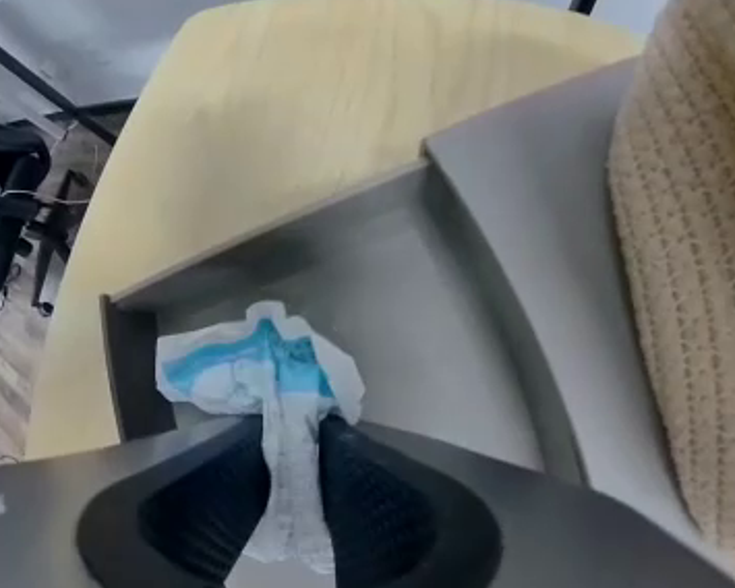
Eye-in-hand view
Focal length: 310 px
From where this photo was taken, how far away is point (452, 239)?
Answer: Roughly 0.148 metres
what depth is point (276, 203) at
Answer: Roughly 0.170 metres
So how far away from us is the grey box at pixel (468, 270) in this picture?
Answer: Roughly 0.146 metres
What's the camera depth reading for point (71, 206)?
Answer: Roughly 0.911 metres
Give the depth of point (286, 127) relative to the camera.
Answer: Roughly 0.177 metres
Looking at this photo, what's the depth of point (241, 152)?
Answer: Roughly 0.177 metres
